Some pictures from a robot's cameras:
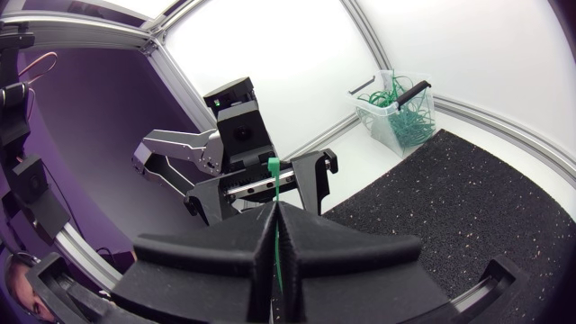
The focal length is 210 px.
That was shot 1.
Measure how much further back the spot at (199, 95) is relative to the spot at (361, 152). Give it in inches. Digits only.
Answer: 3.7
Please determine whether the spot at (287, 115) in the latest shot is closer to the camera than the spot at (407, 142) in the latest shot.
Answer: No
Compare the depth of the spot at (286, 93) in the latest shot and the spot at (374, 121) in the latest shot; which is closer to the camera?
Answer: spot at (374, 121) in the latest shot
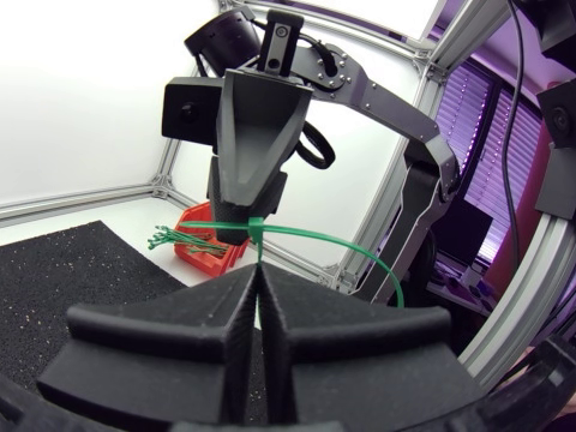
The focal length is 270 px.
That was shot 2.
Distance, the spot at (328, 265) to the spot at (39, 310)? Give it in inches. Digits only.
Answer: 30.5
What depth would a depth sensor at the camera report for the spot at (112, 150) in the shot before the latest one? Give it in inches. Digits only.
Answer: 49.2
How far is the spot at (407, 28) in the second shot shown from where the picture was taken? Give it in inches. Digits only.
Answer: 22.0
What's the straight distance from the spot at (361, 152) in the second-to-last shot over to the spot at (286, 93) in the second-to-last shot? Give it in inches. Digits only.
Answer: 14.2
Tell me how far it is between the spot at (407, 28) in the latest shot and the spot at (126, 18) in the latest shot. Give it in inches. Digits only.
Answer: 29.2
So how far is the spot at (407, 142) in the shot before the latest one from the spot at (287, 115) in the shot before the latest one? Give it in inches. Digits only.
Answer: 18.6
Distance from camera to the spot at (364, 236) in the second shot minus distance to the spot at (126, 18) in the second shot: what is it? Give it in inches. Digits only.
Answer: 13.2
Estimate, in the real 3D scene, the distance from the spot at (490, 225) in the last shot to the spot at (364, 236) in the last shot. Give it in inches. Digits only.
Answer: 56.9
